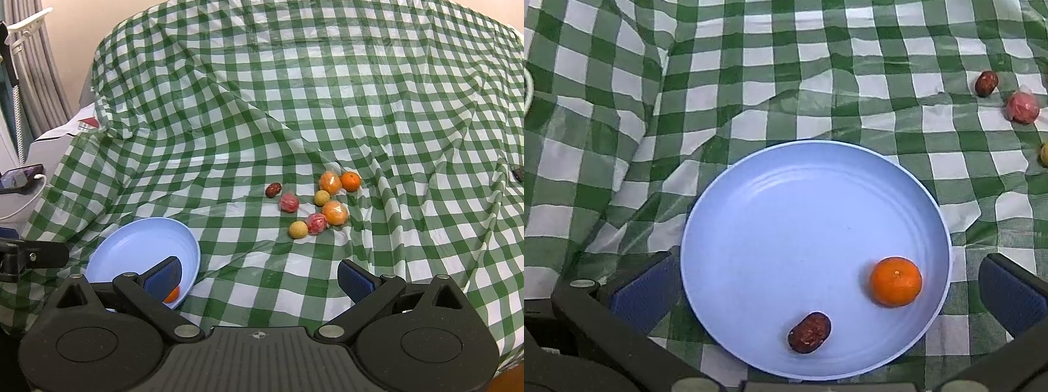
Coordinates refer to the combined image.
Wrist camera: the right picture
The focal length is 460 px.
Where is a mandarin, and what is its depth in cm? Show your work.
Position in the image: (896, 281)
Endpoints: (870, 274), (921, 291)
Span in pixels = √((921 - 870)² + (291 - 274)²) = 54 px
Real span ≈ 3.8 cm
Depth = focal length × real span / span in pixels = 460 × 3.8 / 54 = 32.4 cm
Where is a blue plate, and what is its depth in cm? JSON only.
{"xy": [786, 202], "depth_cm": 36.6}
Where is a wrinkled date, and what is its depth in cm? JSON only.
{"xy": [810, 331], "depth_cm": 28.4}
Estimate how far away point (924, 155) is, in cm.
40.8
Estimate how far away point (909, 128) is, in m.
0.429
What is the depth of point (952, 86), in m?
0.471
